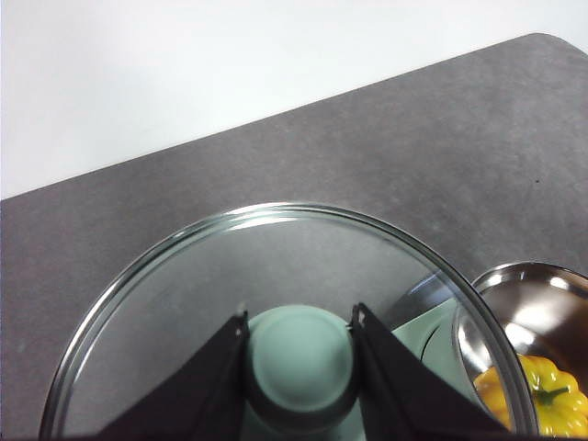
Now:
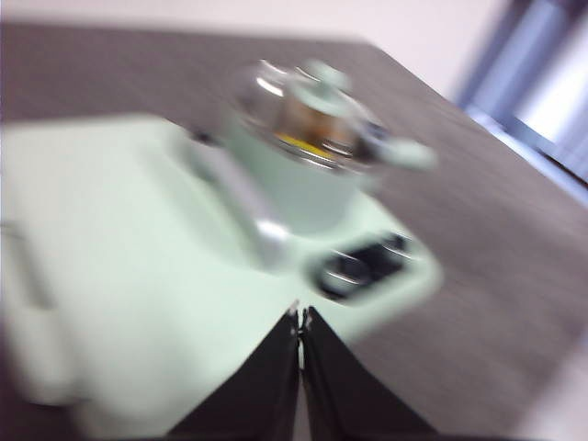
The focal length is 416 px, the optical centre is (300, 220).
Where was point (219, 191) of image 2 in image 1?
out of view
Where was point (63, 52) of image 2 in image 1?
[212, 187]
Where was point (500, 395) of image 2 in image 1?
out of view
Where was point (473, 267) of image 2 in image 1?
out of view
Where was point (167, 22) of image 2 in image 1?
[303, 98]
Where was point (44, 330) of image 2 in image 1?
out of view
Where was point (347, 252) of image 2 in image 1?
out of view
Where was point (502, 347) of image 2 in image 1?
out of view
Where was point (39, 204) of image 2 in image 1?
out of view
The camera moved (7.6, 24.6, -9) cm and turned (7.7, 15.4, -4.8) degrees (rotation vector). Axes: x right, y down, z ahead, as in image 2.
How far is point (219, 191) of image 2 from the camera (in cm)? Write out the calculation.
Same point in image 1: out of view, so can't triangulate
Estimated depth ≈ 33.8 cm
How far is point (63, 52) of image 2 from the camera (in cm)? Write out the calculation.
Same point in image 1: (212, 187)
Lens distortion: small
With the camera's turn undone = (212, 187) rotated by (-7.7, -15.4, 4.8) degrees = (86, 230)
Parallax in y = 230 - 52 = 178 px
Pixels from centre = 230 - 220 = 10 px
Depth = (focal length × move down - pixels from centre × move ahead) / parallax = (416 × 24.6 - 10 × (-9)) / 178 = (10233.6 - (-90)) / 178 = 10323.6 / 178 = 58.0 cm
